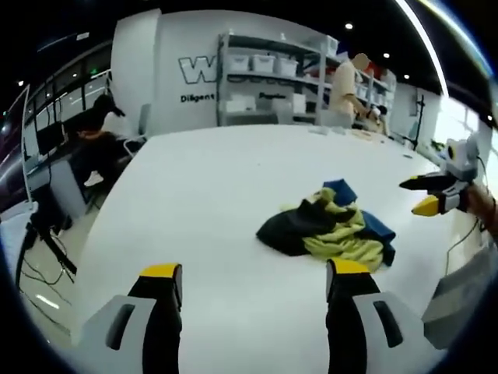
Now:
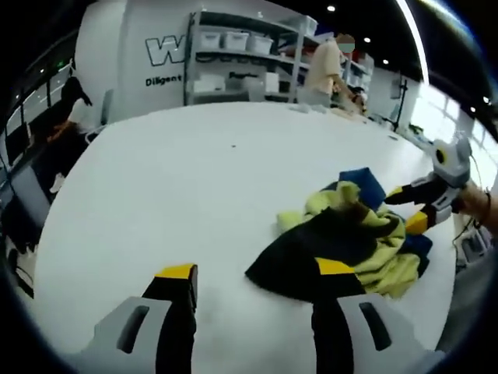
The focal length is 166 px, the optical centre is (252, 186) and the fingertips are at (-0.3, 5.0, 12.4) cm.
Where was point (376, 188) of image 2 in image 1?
[348, 193]
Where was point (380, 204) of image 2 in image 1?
[350, 203]
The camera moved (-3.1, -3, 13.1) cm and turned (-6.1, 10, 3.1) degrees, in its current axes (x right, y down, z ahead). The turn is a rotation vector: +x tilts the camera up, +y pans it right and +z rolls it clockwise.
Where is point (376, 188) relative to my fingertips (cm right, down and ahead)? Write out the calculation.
Match in image 1: (348, 193)
Lens distortion: too large to triangulate
Depth by eye ~ 17.3 cm
Right of the camera ~ 16.2 cm
Down from the camera ~ 0.3 cm
Offset = (right, down, depth) - fingertips = (16.2, 0.3, 17.3) - (-0.3, 5.0, 12.4) = (16.5, -4.7, 4.9) cm
Between the fingers? no
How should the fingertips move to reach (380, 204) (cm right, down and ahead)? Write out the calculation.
Match in image 1: (350, 203)
Lens distortion: too large to triangulate
Depth by eye ~ 16.3 cm
Right of the camera ~ 16.3 cm
Down from the camera ~ 2.2 cm
Offset = (right, down, depth) - fingertips = (16.3, 2.2, 16.3) - (-0.3, 5.0, 12.4) = (16.6, -2.8, 3.9) cm
Between the fingers? no
